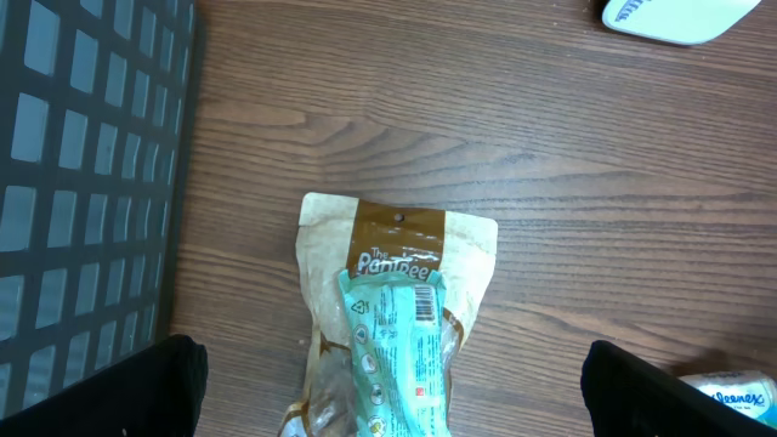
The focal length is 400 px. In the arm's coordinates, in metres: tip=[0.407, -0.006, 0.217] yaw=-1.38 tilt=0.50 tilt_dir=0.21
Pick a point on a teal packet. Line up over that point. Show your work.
Teal packet: pixel (392, 301)
Going straight down, the gripper lands at: (390, 278)
Gap right in the image ≈ 0.001 m
Gap up in the image ≈ -0.015 m
Image right, in the arm's axes = (cos(yaw), sin(yaw)) = (cos(-1.38), sin(-1.38)) = (0.190, -0.982)
Image up, in the arm's axes = (-sin(yaw), cos(yaw)) = (0.982, 0.190)
Move = gap right × image right + gap up × image up = 0.001 × (0.190, -0.982) + (-0.015) × (0.982, 0.190) = (-0.015, -0.004) m
Target = tip + move = (0.407, -0.006) + (-0.015, -0.004) = (0.392, -0.010) m
Length of the move = √((-0.015)² + (-0.004)²) = 0.016 m
Lined up to begin with (within 0.02 m)? 0.016 < 0.02, so yes
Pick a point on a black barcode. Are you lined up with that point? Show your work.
Black barcode: pixel (425, 290)
Going straight down, the gripper lands at: (390, 278)
Gap right in the image ≈ 0.025 m
Gap up in the image ≈ -0.008 m
Image right, in the arm's axes = (cos(yaw), sin(yaw)) = (cos(-1.38), sin(-1.38)) = (0.190, -0.982)
Image up, in the arm's axes = (-sin(yaw), cos(yaw)) = (0.982, 0.190)
Move = gap right × image right + gap up × image up = 0.025 × (0.190, -0.982) + (-0.008) × (0.982, 0.190) = (-0.003, -0.026) m
Target = tip + move = (0.407, -0.006) + (-0.003, -0.026) = (0.404, -0.032) m
Length of the move = √((-0.003)² + (-0.026)²) = 0.026 m
Lined up (within 0.02 m)? 0.026 ≥ 0.02, so no
